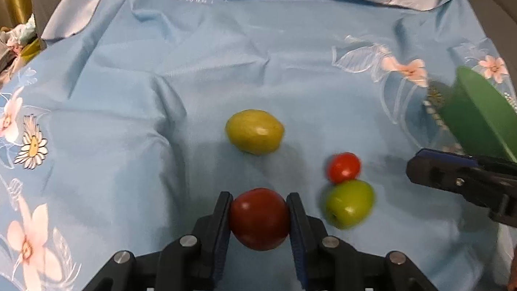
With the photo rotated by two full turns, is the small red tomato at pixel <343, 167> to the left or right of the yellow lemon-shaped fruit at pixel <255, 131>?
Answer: Right
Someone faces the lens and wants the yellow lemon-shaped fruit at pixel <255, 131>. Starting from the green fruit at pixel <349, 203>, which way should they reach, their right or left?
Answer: Right
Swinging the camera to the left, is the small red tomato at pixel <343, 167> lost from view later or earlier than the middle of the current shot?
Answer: Earlier
